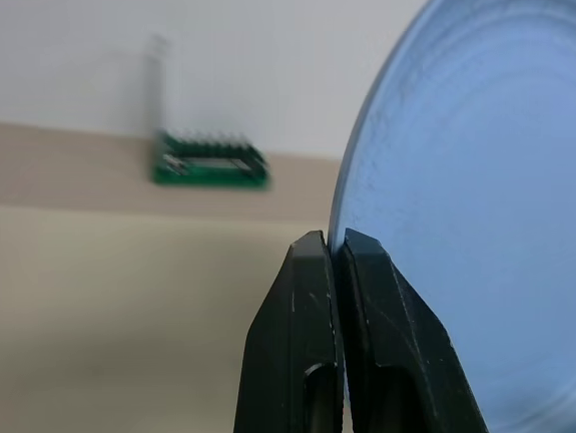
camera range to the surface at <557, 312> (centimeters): 15.6
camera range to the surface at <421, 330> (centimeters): 6.5
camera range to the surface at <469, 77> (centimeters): 12.6
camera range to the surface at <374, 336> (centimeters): 6.4
